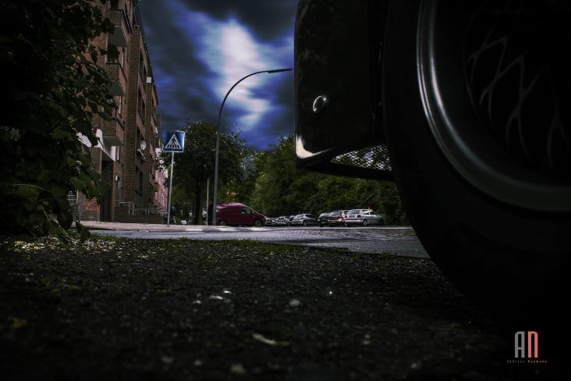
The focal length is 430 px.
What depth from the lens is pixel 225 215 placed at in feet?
105

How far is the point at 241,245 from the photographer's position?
463 cm

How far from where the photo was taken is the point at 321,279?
2215mm

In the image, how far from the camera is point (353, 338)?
1161 millimetres

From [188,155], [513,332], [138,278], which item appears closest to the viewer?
[513,332]

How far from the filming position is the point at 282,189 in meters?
56.2

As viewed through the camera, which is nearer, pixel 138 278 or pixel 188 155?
pixel 138 278

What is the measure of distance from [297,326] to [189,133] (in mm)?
34673

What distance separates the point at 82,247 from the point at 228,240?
184 cm

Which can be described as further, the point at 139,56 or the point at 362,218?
the point at 362,218

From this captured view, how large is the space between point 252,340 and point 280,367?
0.59 ft

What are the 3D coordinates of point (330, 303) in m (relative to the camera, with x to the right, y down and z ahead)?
(0.17, 0.42, 1.60)

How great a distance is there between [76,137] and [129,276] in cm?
136

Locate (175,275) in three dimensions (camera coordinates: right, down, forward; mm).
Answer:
(-554, 425, 2182)

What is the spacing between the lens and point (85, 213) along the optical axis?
1902 cm

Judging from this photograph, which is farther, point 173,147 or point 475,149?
point 173,147

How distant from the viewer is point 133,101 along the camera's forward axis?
93.5 feet

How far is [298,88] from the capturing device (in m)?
2.23

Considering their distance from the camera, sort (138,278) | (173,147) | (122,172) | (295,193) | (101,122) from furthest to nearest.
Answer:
(295,193), (122,172), (101,122), (173,147), (138,278)

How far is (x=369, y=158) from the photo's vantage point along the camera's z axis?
232 centimetres

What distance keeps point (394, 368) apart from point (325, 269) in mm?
1703

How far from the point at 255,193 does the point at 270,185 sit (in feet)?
18.5

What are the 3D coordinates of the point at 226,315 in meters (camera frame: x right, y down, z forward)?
(-0.18, 0.38, 1.33)
